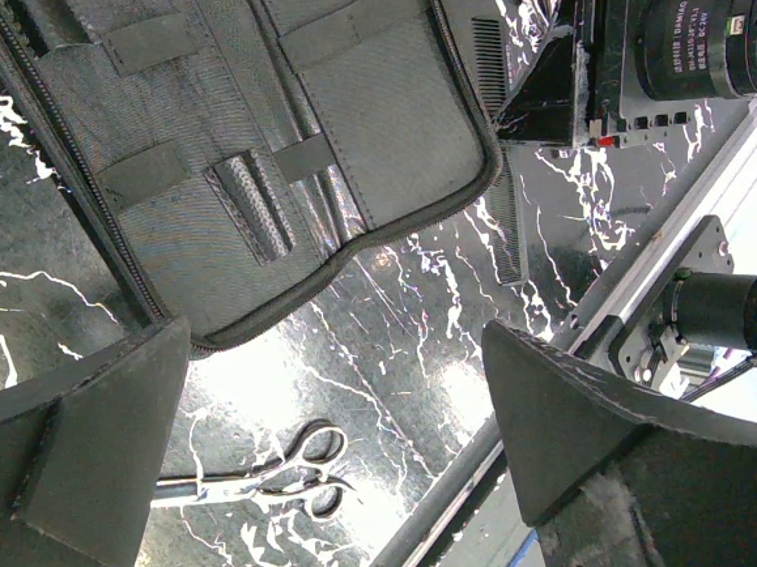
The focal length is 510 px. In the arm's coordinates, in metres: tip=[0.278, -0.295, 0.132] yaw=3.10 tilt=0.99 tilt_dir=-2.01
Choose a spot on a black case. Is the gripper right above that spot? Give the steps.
Black case: at (252, 114)
Where the gripper would land: (223, 308)
Offset right in the image: about 0.014 m
Offset up in the image: about 0.096 m
Image right, in the arm's axes = (cos(yaw), sin(yaw)) = (cos(3.10), sin(3.10)) = (-0.999, 0.042)
Image up, in the arm's axes = (-sin(yaw), cos(yaw)) = (-0.042, -0.999)
Move = offset right * image right + offset up * image up = 0.014 * (-0.999, 0.042) + 0.096 * (-0.042, -0.999) = (-0.018, -0.095) m
New position = tip + move = (0.278, -0.295) + (-0.018, -0.095) = (0.260, -0.390) m
Distance to move = sqrt((-0.018)^2 + (-0.095)^2) = 0.097 m
Lined up (within 0.02 m)? 0.097 >= 0.02, so no
